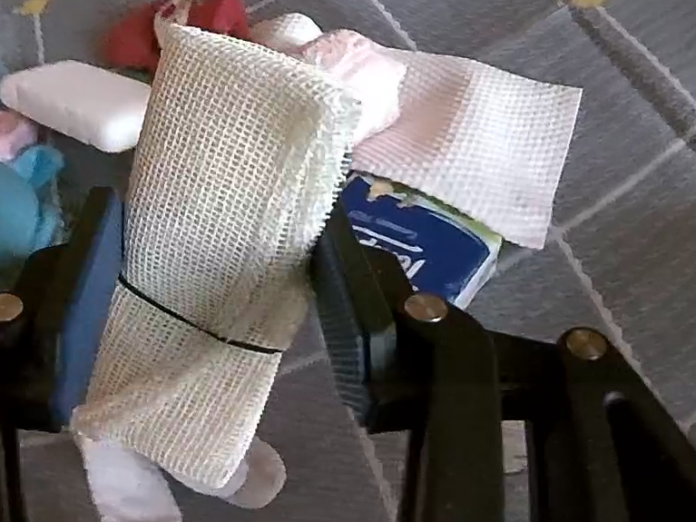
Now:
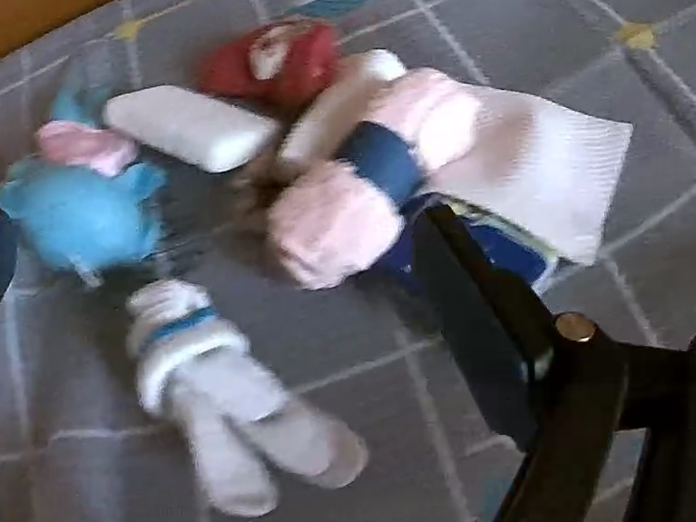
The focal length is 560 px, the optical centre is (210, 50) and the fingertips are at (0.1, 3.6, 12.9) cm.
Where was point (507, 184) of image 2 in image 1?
[439, 159]
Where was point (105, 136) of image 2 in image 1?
[3, 117]
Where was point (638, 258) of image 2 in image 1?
[595, 239]
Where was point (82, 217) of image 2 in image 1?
out of view
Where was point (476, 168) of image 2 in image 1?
[403, 141]
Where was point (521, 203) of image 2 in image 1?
[455, 180]
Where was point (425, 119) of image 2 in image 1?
[341, 87]
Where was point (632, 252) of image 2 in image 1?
[587, 234]
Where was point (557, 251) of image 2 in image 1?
[500, 233]
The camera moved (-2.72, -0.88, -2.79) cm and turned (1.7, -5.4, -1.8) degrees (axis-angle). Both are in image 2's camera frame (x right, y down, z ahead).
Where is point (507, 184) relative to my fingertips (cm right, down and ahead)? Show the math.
In image 1: (439, 159)
Lens distortion: too large to triangulate
Estimated depth ≈ 22.9 cm
Right of the camera ≈ 13.8 cm
Down from the camera ≈ 6.2 cm
From the fingertips = (right, down, depth) - fingertips = (13.8, 6.2, 22.9) - (0.1, 3.6, 12.9) = (13.7, 2.6, 10.0) cm
Would the fingertips close on that exact spot? no
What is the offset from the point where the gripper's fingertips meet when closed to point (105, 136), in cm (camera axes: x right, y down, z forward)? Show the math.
In image 1: (3, 117)
Lens distortion: too large to triangulate
Estimated depth ≈ 35.0 cm
Right of the camera ≈ -6.7 cm
Down from the camera ≈ 5.5 cm
From the fingertips = (right, down, depth) - fingertips = (-6.7, 5.5, 35.0) - (0.1, 3.6, 12.9) = (-6.8, 1.9, 22.1) cm
Would the fingertips close on that exact spot? no
